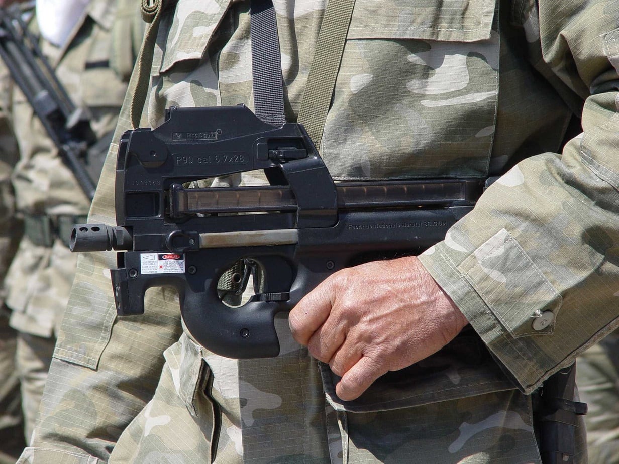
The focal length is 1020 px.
width (the gun barrel at (99, 238)) (m): 0.02
the fn p90 submachine gun observed depth (m): 0.86
range to the jacket cuff at (502, 303) (m): 0.81
the gun barrel at (99, 238) observed depth (m): 0.84
